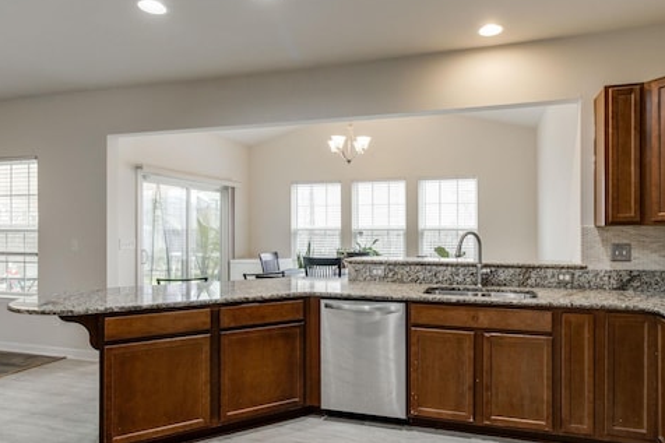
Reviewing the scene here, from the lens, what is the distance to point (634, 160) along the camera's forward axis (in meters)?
2.65

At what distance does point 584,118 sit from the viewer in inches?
120

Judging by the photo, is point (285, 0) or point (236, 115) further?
point (236, 115)

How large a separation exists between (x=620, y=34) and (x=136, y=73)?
3.83m

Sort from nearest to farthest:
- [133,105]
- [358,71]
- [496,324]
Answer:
[496,324] < [358,71] < [133,105]

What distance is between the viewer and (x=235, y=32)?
3.25m

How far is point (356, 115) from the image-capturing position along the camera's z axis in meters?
3.75

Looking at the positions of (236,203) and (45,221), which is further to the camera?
(236,203)

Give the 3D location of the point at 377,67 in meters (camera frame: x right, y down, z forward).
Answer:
(0.37, -1.22, 3.66)

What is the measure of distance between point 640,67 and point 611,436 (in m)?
2.35

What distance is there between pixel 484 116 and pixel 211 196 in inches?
170

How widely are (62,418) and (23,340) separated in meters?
2.33

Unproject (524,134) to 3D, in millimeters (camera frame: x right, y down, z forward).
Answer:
(2869, -1289, 6599)

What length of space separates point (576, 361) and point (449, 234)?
4.58 metres

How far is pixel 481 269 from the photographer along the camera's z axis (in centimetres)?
326

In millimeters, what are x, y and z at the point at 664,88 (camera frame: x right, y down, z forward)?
(1950, -781, 2532)

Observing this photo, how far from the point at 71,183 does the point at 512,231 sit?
561cm

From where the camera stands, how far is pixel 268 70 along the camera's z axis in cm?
397

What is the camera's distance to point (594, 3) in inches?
103

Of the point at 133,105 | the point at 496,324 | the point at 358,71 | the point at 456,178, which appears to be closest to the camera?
the point at 496,324

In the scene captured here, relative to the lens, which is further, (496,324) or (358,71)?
(358,71)

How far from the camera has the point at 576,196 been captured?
10.7 ft

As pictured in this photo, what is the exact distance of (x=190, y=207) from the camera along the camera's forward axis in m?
6.68
